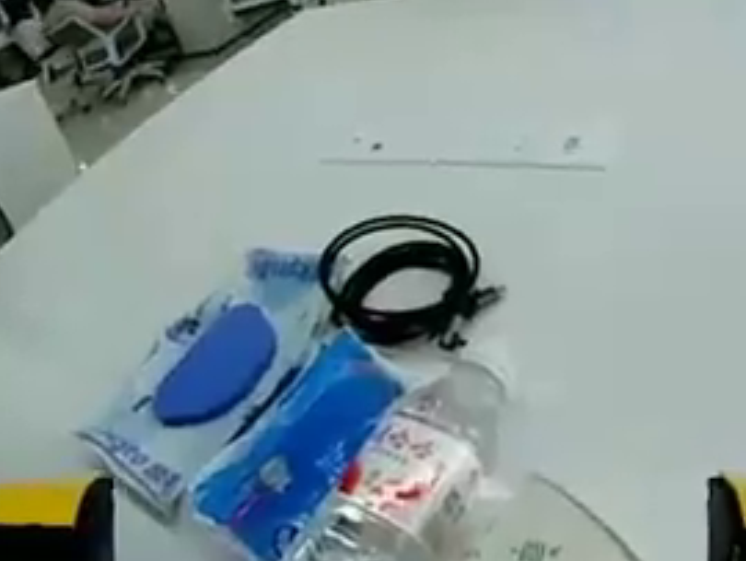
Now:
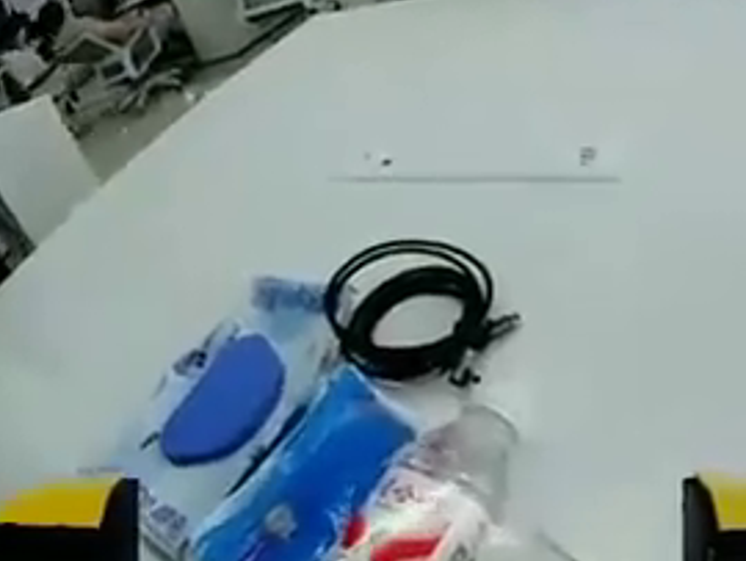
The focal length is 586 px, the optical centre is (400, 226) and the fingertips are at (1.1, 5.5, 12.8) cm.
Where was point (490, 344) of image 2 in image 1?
[477, 312]
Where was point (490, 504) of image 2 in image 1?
[482, 452]
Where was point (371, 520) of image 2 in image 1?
[366, 466]
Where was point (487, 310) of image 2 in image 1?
[474, 282]
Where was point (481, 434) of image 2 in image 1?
[471, 393]
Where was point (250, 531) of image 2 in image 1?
[245, 482]
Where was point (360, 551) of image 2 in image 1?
[356, 494]
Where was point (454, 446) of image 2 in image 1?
[446, 399]
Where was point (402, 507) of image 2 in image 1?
[397, 452]
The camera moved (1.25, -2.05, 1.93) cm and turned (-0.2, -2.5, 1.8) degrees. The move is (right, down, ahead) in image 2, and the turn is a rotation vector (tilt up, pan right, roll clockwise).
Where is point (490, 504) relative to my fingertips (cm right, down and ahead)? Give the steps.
Match in image 1: (482, 452)
Lens distortion: too large to triangulate
Depth ≈ 25.5 cm
Right of the camera ≈ 4.3 cm
Down from the camera ≈ 13.3 cm
From the fingertips = (right, down, depth) - fingertips = (4.3, 13.3, 25.5) - (1.1, 5.5, 12.8) = (3.2, 7.8, 12.7) cm
Is that point where the fingertips would close? no
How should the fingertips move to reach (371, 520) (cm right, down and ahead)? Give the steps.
Match in image 1: (366, 466)
Lens distortion: too large to triangulate
Depth ≈ 23.4 cm
Right of the camera ≈ -1.3 cm
Down from the camera ≈ 12.9 cm
From the fingertips = (right, down, depth) - fingertips = (-1.3, 12.9, 23.4) - (1.1, 5.5, 12.8) = (-2.4, 7.4, 10.6) cm
Is that point where the fingertips would close? no
